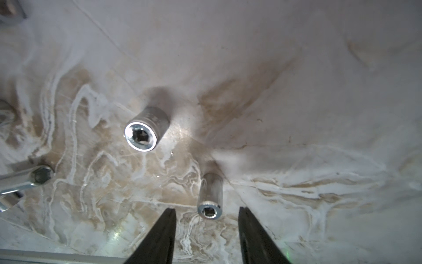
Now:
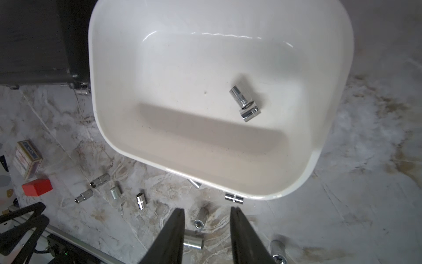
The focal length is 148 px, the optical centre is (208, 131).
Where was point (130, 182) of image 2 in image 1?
out of view
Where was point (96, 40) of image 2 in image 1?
out of view
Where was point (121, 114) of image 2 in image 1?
out of view
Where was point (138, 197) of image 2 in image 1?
out of view
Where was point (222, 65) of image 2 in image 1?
out of view
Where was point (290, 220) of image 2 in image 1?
[145, 34]
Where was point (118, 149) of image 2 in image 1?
out of view
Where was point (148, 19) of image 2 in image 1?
out of view
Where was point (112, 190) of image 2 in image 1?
out of view
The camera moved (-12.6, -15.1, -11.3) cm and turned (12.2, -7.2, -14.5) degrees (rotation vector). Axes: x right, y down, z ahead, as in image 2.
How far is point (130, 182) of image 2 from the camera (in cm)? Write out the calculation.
Same point in image 1: out of view, so can't triangulate
Depth: about 28.8 cm
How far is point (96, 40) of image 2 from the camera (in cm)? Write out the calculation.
Same point in image 1: out of view, so can't triangulate
Depth: about 16.5 cm
